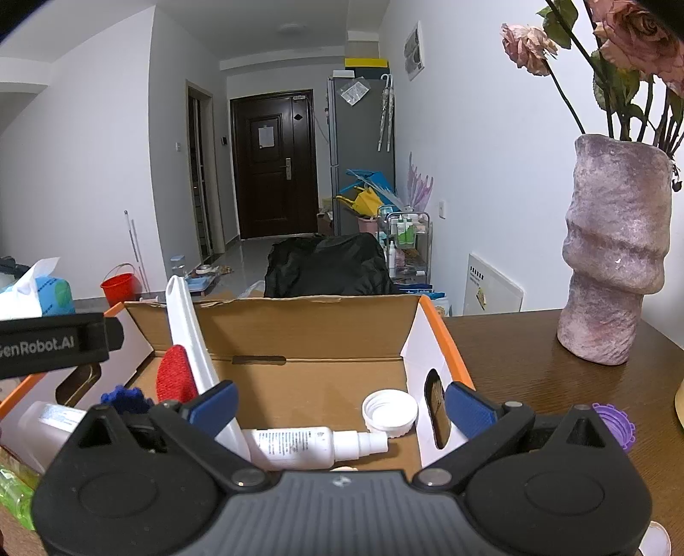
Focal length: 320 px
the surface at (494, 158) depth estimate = 0.944 m
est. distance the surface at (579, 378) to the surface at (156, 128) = 2.911 m
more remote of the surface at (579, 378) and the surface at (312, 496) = the surface at (579, 378)
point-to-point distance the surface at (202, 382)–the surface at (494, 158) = 1.139 m
